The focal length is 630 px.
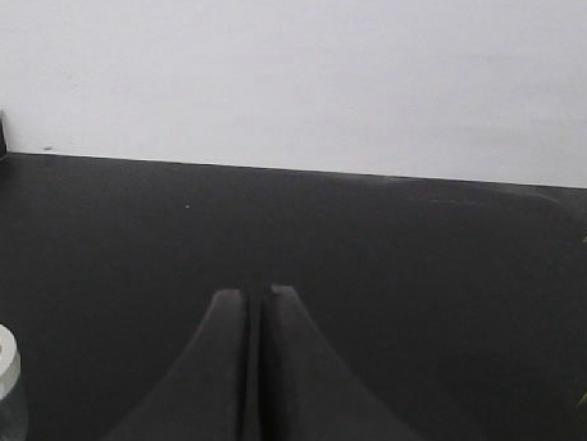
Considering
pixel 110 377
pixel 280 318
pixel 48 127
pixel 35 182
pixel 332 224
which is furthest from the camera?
pixel 48 127

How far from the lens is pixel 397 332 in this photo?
567mm

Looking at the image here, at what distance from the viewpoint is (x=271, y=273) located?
0.632m

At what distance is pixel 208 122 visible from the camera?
828 millimetres

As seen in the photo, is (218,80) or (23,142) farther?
(23,142)

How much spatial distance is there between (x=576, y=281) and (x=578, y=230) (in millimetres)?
115

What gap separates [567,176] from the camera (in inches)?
33.58

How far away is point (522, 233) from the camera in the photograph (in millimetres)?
736

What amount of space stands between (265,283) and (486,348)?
0.202 m

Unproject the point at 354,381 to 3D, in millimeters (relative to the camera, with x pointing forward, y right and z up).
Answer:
(89, 8, -22)

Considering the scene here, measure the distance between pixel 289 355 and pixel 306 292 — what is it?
0.518 meters

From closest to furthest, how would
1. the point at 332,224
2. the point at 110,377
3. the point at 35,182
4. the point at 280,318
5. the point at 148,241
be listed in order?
the point at 280,318 < the point at 110,377 < the point at 148,241 < the point at 332,224 < the point at 35,182

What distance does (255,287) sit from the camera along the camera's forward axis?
61.2cm

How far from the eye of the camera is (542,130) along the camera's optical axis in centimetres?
82.2

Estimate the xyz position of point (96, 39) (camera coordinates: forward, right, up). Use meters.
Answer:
(0.775, -0.247, 0.228)

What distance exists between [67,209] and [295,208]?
26.6 centimetres

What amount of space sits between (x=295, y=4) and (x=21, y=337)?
1.564 ft

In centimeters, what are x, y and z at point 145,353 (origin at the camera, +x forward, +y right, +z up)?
(52.1, -12.0, -10.8)

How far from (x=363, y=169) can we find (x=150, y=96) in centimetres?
29.8

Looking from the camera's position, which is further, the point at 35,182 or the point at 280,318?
the point at 35,182

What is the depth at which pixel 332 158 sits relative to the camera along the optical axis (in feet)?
2.782

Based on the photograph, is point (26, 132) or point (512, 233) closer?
point (512, 233)

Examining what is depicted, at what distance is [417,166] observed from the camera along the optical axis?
850 mm
